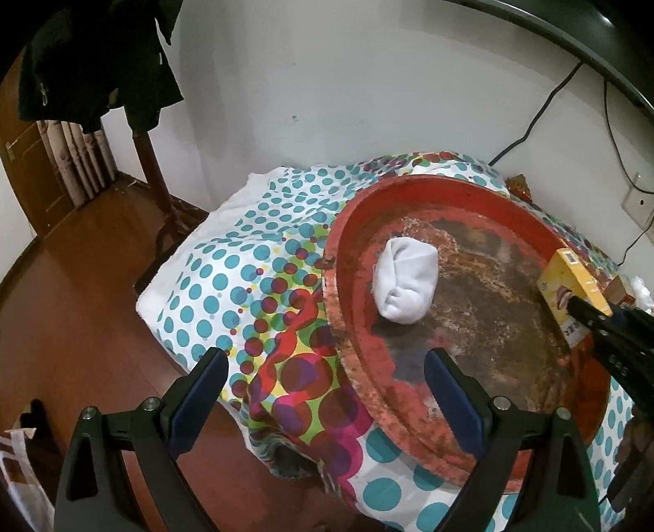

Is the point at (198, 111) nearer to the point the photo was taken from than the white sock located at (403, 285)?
No

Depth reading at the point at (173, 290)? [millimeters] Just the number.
350

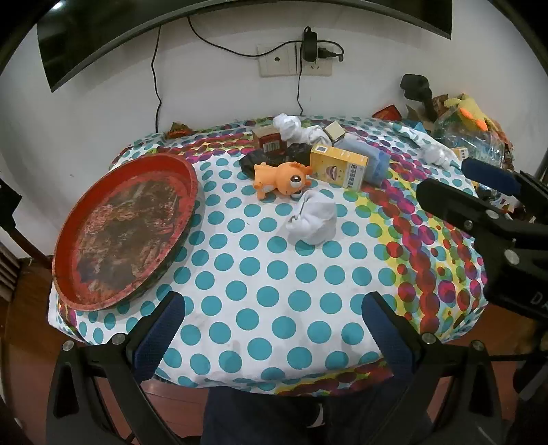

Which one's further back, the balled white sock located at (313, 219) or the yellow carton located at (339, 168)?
yellow carton

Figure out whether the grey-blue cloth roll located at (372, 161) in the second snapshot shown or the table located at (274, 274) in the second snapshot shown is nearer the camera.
table

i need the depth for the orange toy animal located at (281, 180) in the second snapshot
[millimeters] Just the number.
276

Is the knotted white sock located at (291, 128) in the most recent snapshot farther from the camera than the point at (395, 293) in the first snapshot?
Yes

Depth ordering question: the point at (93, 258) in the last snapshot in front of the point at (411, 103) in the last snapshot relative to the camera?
Yes

